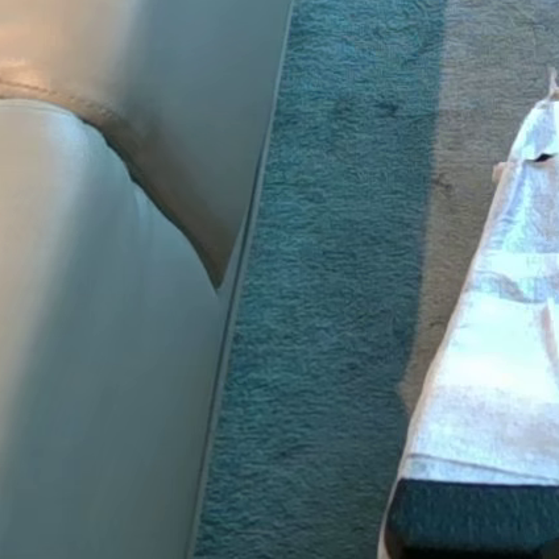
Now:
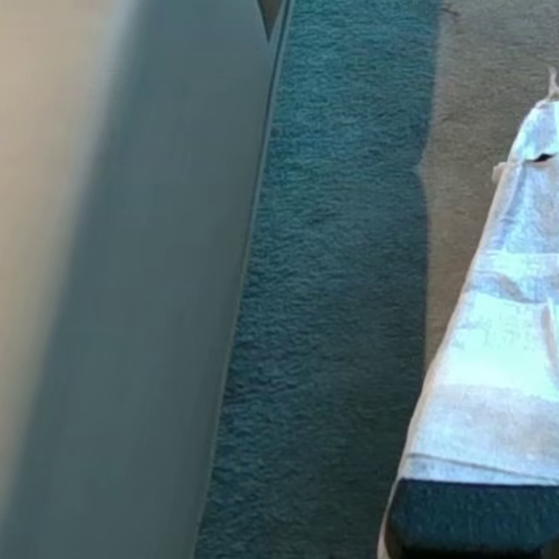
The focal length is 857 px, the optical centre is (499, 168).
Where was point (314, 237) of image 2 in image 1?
[279, 479]
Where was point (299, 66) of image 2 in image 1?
[270, 253]
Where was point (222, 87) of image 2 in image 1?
[141, 443]
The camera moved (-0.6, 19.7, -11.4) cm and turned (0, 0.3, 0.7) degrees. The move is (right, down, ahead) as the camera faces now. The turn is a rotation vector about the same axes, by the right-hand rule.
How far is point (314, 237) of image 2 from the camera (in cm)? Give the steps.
Match in image 1: (279, 479)
Lens distortion: small
Without the rotation = (279, 479) rotated by (0, -0.3, -0.7) degrees = (278, 482)
Parallax in y = 482 − 237 = 245 px
Pixels from centre = 482 − 168 = 314 px
Depth = (focal length × move down − pixels from centre × move ahead) / parallax = (857 × 19.7 − 314 × (-11.4)) / 245 = (16882.9 − (-3579.6)) / 245 = 20462.5 / 245 = 83.5 cm
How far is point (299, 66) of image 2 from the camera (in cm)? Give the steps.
Match in image 1: (270, 253)
Lens distortion: small
Without the rotation = (270, 253) rotated by (0, -0.3, -0.7) degrees = (266, 256)
Parallax in y = 256 − 66 = 190 px
Pixels from centre = 256 − 168 = 88 px
Depth = (focal length × move down − pixels from centre × move ahead) / parallax = (857 × 19.7 − 88 × (-11.4)) / 190 = (16882.9 − (-1003.2)) / 190 = 17886.1 / 190 = 94.1 cm
